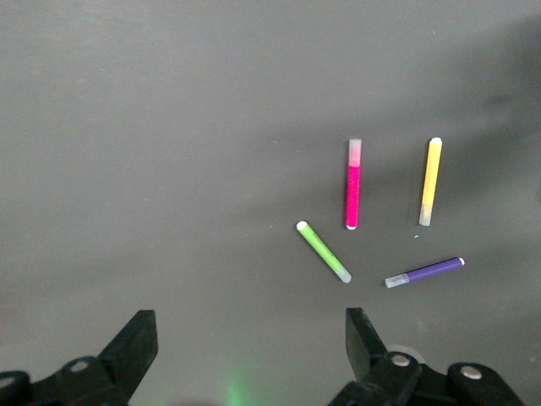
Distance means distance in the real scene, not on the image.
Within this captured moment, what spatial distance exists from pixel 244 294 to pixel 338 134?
280 millimetres

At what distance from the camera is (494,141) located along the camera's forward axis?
1.512 feet

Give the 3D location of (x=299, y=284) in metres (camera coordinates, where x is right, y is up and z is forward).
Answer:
(0.042, -0.124, 0.521)

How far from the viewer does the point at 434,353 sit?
0.621 meters

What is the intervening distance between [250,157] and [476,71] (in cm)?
31.2

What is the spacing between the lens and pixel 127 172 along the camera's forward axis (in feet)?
1.376

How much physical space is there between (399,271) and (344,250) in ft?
0.353

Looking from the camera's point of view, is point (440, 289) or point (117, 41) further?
point (440, 289)

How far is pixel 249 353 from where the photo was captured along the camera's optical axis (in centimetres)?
56.6

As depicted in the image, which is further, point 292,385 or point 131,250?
point 292,385

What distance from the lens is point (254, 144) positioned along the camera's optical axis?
424 mm

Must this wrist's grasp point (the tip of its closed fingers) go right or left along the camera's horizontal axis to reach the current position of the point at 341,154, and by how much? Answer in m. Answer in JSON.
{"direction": "right", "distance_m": 0.102}

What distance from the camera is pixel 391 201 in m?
0.480

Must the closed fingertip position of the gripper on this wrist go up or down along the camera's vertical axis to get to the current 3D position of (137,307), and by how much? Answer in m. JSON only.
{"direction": "down", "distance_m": 0.093}

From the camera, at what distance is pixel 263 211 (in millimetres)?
463

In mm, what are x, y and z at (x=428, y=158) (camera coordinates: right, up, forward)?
(216, 67, 455)

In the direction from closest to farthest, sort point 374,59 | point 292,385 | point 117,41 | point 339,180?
point 117,41 → point 374,59 → point 339,180 → point 292,385

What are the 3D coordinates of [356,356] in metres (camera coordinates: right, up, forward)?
(0.034, -0.061, 0.133)

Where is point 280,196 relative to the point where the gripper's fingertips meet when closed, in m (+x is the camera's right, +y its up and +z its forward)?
(0.020, 0.076, 0.293)

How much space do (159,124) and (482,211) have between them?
19.20 inches

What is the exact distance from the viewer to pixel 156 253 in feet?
1.541

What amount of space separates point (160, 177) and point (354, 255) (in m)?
0.309

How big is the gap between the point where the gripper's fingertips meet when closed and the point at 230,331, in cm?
40.9

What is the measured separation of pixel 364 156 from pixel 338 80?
0.108m

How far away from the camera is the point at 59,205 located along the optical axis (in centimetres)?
42.6

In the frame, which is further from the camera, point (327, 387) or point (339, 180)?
point (327, 387)

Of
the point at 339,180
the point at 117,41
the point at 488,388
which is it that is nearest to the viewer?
the point at 488,388
